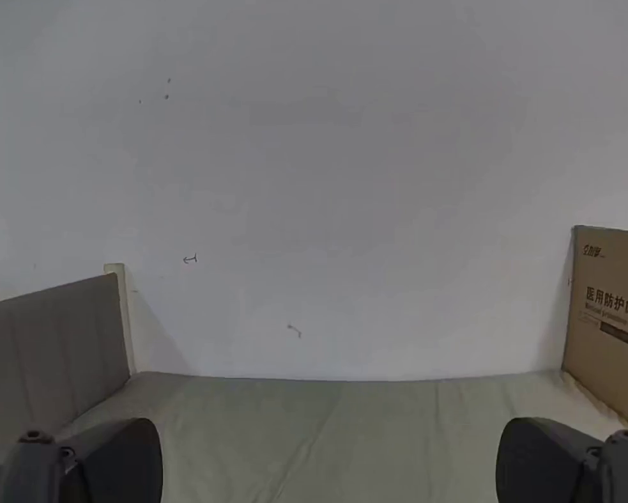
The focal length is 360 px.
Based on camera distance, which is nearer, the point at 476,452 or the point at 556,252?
the point at 476,452

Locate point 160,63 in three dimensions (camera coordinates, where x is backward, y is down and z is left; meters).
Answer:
(-1.075, -0.646, 0.532)

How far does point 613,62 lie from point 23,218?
2.351 metres

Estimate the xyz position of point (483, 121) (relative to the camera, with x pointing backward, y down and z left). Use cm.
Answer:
(-101.2, -41.1, -52.8)

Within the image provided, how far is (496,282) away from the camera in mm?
1051

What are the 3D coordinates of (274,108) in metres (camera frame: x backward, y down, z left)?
(-1.064, -0.442, 0.124)

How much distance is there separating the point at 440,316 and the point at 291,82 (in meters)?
0.864

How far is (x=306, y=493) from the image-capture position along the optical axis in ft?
1.899

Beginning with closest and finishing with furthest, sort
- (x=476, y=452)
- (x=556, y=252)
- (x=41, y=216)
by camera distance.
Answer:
(x=476, y=452) → (x=556, y=252) → (x=41, y=216)

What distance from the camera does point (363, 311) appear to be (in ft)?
3.580

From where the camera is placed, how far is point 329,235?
1083mm

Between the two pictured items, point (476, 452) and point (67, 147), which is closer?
point (476, 452)

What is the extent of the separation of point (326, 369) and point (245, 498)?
581 mm

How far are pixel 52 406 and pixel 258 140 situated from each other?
0.949 meters

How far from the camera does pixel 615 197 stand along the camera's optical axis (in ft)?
3.215

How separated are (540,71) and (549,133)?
22.1 cm

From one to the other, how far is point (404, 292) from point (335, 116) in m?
0.577

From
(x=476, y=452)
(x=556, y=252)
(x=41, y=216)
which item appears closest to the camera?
(x=476, y=452)

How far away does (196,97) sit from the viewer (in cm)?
107.7

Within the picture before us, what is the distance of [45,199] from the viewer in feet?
3.745

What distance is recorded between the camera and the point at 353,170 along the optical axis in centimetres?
106.2

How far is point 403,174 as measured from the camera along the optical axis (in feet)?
3.448
